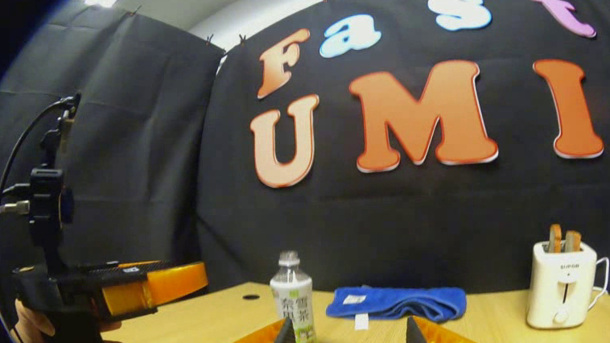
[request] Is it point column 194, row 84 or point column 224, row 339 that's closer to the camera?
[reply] point column 224, row 339
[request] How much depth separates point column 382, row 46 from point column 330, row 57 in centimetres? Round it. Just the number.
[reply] 12
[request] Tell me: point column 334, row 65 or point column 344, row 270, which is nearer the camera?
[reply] point column 344, row 270
